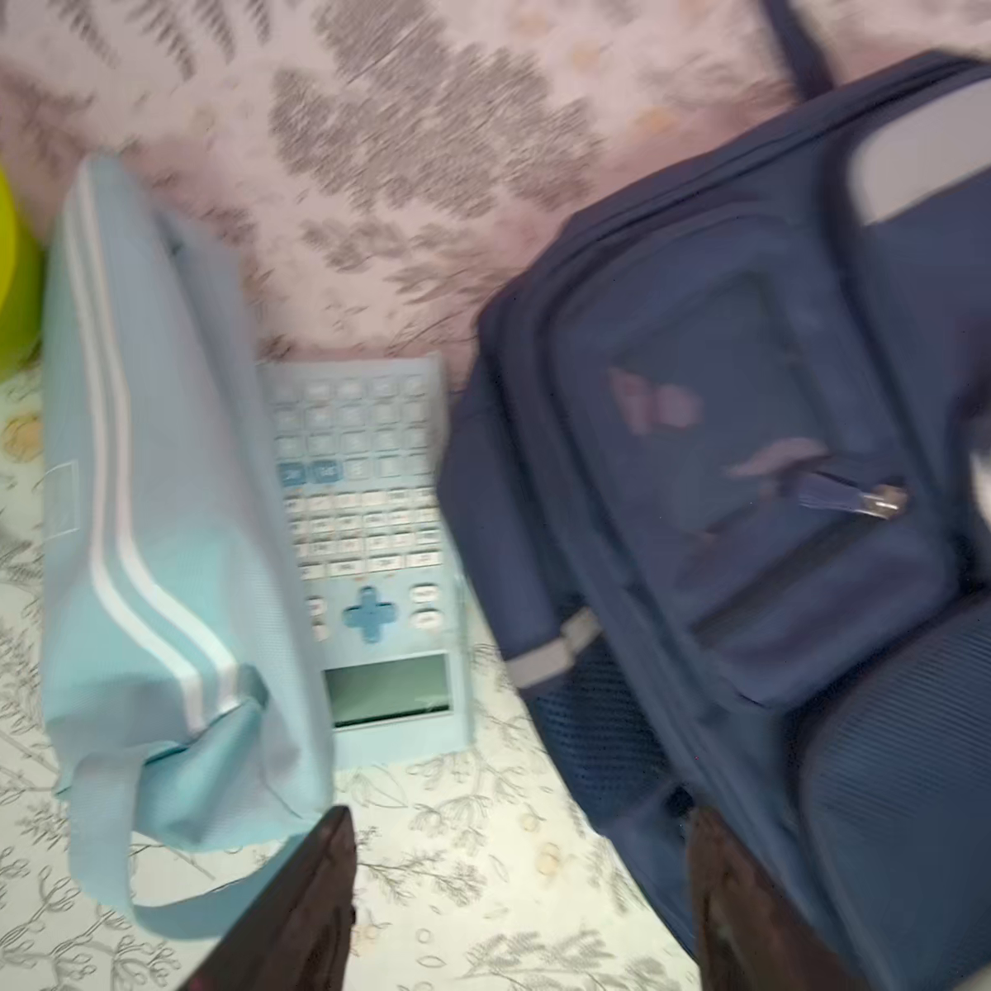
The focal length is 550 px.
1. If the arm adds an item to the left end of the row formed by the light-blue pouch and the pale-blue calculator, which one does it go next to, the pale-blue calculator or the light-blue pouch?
the light-blue pouch
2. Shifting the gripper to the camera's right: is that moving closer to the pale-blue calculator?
no
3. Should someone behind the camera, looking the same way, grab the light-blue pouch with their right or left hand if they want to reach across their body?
right
